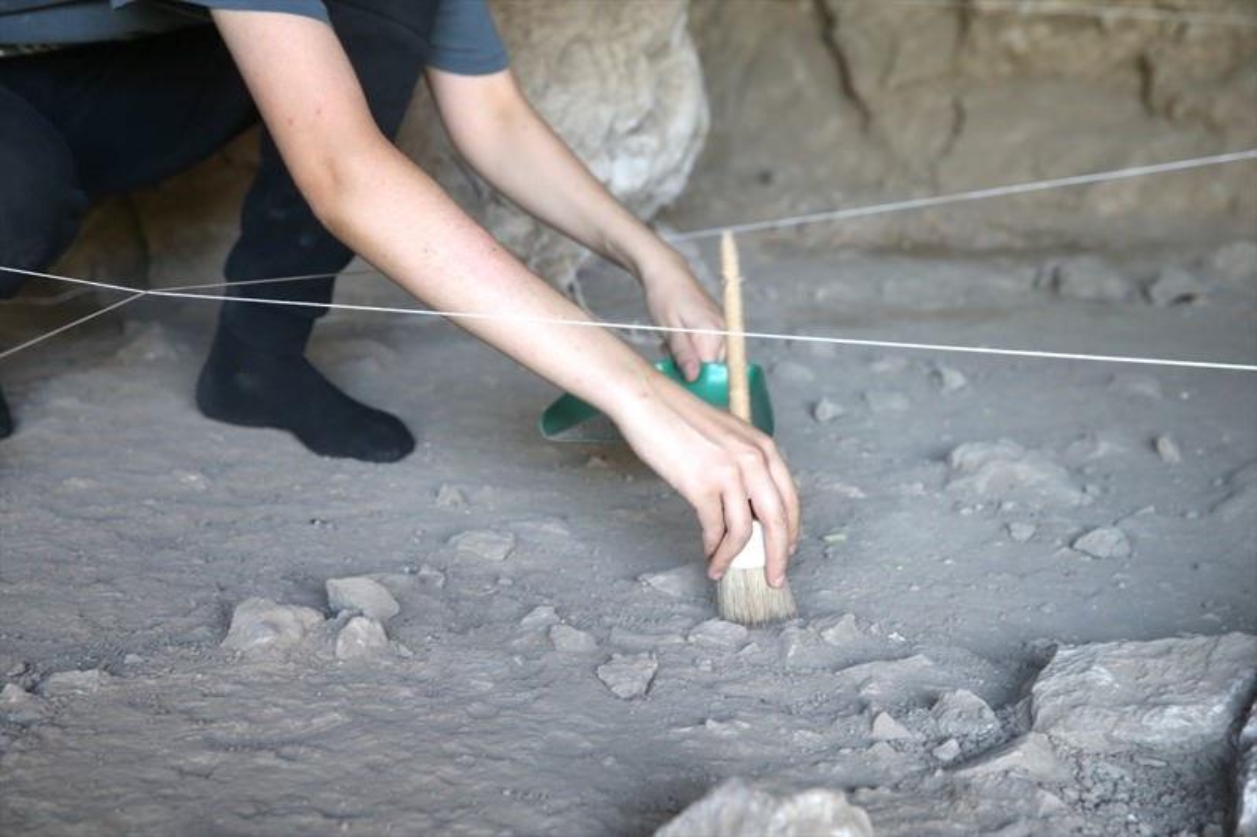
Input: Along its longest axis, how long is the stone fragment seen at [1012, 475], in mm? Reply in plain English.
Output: Measured end to end, the stone fragment seen at [1012, 475] is approximately 131 mm.
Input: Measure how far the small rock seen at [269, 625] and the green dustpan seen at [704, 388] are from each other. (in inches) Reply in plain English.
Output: Taking depth into account, the small rock seen at [269, 625] and the green dustpan seen at [704, 388] are 20.8 in apart.
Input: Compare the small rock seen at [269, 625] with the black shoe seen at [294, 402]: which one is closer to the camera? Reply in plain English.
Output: The small rock seen at [269, 625] and the black shoe seen at [294, 402] differ in depth, and the closer of them is the small rock.
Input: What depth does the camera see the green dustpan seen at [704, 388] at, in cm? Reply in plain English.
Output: Measured from the camera, the green dustpan seen at [704, 388] is 217.1 cm away.
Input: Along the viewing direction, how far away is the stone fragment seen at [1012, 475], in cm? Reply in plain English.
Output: From where the picture was taken, the stone fragment seen at [1012, 475] is about 219.1 cm away.
